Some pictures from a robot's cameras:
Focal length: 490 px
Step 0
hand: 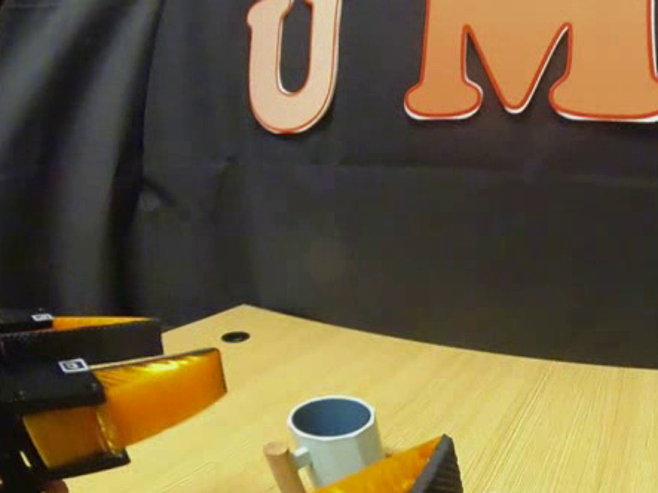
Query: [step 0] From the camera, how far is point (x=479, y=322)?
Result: 65.5 cm.
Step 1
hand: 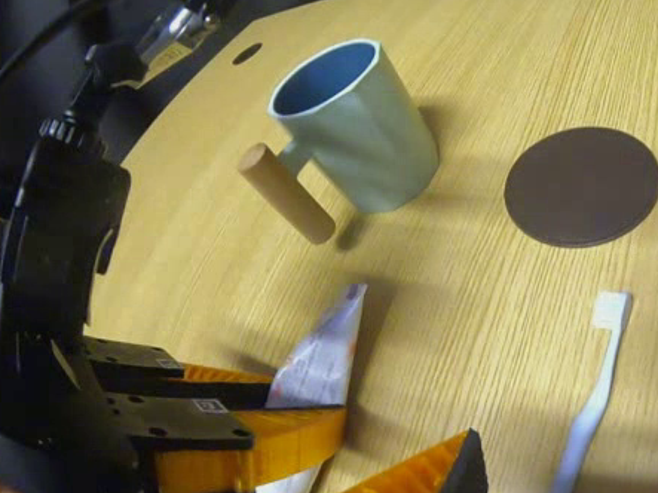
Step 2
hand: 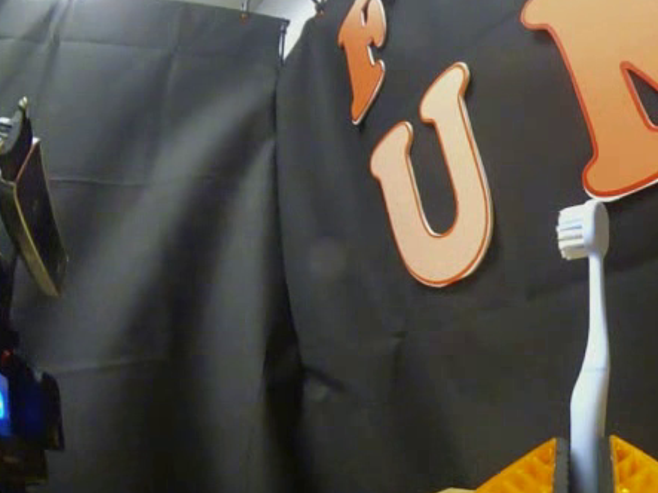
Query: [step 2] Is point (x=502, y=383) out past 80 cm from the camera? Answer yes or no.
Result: No.
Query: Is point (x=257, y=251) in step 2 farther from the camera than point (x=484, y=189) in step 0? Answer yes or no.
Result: Yes.
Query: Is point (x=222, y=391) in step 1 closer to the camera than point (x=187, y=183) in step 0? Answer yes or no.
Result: Yes.
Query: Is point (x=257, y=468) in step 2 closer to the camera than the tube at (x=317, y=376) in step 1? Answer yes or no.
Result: No.
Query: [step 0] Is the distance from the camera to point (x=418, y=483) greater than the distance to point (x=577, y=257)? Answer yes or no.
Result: No.
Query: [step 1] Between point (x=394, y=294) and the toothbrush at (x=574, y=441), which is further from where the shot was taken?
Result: Point (x=394, y=294).
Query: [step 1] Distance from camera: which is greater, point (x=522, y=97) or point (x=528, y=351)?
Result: Point (x=522, y=97).
